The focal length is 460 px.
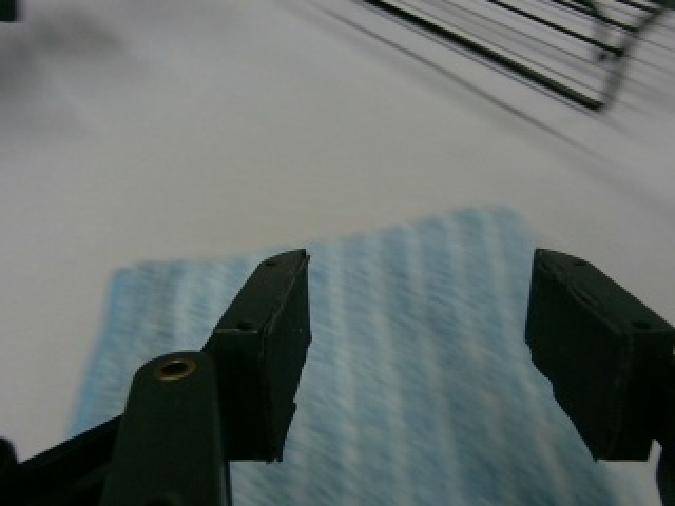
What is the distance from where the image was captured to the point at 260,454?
7.6 centimetres

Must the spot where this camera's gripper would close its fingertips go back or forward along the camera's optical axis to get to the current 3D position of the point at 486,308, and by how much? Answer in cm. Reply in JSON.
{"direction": "forward", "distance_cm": 5.3}

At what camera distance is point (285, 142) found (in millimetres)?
236

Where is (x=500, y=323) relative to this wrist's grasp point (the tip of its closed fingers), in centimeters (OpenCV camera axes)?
(4.0, 1.9, 4.9)

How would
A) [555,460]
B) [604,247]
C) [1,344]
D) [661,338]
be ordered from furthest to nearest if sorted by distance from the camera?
[1,344] > [604,247] > [555,460] > [661,338]

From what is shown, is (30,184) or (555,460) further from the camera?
(30,184)

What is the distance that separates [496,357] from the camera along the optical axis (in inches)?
6.04

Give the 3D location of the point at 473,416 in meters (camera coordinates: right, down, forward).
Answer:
(0.044, 0.053, 0.144)

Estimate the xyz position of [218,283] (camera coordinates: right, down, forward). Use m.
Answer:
(-0.048, 0.012, 0.192)

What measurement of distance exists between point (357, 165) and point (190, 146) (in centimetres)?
9.1

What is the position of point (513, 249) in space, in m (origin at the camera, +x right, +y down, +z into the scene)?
(0.070, -0.001, 0.176)

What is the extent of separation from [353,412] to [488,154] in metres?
0.13

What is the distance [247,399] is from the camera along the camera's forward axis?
2.91 inches

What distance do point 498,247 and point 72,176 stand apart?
215 mm

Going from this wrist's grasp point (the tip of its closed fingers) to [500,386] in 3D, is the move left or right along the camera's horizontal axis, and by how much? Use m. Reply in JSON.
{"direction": "right", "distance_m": 0.035}

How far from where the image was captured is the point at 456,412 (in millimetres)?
146

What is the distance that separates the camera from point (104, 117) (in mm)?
275

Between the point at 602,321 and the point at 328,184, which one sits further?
the point at 328,184

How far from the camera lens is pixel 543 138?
20.8 cm

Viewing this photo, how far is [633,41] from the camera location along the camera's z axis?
0.779ft

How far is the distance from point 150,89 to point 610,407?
291mm

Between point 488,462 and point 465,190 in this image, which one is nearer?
point 488,462

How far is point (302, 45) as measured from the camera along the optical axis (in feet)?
0.94

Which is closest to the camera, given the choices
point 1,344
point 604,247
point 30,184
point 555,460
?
point 555,460

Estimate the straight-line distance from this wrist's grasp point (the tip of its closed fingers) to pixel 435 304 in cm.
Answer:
6.2

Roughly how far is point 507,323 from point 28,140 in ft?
0.90

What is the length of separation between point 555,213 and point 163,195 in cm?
18.0
